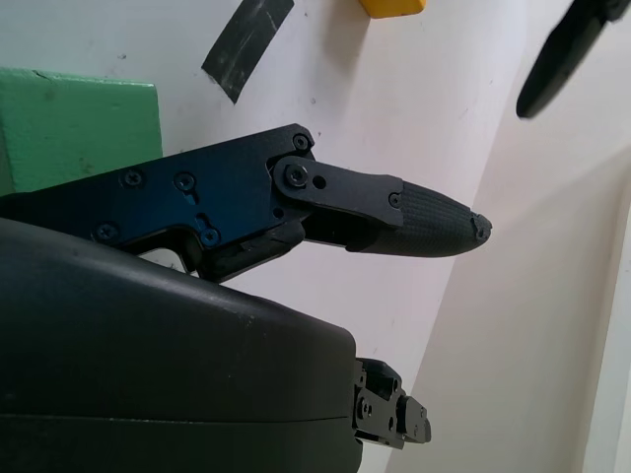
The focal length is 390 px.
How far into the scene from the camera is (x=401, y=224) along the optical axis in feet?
0.32

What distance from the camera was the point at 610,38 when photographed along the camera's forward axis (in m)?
0.91

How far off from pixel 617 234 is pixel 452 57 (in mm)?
576

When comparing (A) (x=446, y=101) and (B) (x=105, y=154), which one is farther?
(A) (x=446, y=101)

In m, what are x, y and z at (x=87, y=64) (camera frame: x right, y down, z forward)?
(-0.098, -0.071, 0.158)

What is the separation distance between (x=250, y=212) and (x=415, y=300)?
1.664 feet

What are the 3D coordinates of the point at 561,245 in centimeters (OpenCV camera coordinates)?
(52.1, 1.8, 84.4)

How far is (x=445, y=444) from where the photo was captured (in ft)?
2.57

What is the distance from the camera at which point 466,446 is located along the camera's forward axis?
76.5 cm

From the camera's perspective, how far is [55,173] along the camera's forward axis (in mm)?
115

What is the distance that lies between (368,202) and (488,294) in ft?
2.81

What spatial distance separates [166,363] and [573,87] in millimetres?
1121

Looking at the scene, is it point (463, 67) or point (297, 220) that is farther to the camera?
point (463, 67)

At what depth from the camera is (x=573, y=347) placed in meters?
0.76

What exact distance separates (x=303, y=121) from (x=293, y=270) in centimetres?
11.3

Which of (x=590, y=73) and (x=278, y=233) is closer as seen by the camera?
(x=278, y=233)

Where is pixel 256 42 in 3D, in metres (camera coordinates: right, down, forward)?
(-0.040, -0.117, 0.232)

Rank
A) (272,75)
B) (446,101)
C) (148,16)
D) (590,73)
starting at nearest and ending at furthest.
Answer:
1. (148,16)
2. (272,75)
3. (446,101)
4. (590,73)

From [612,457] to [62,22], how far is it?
2.513ft

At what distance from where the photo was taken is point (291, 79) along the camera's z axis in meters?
0.26

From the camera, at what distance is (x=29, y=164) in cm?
10.9

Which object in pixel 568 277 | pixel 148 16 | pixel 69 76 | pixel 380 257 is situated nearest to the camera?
pixel 69 76

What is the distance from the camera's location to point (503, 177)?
0.93 m
